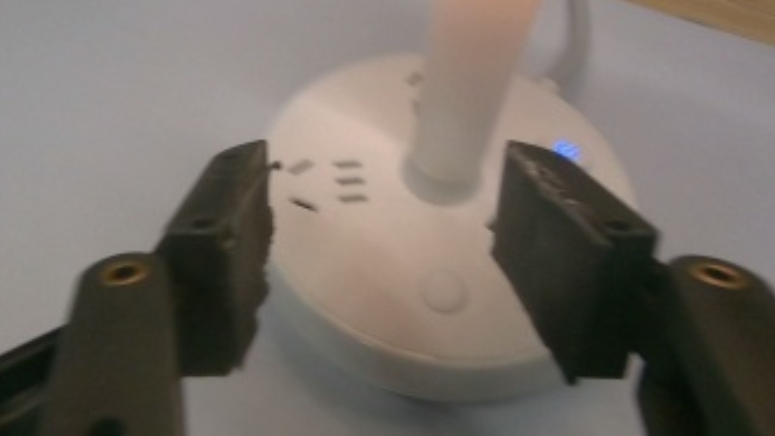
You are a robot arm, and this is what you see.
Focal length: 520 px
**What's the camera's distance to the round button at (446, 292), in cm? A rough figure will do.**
13 cm

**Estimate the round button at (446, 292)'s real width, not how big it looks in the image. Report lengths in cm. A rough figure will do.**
1 cm

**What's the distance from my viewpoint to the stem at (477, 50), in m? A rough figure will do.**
0.11 m

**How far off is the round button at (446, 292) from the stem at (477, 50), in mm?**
62 mm

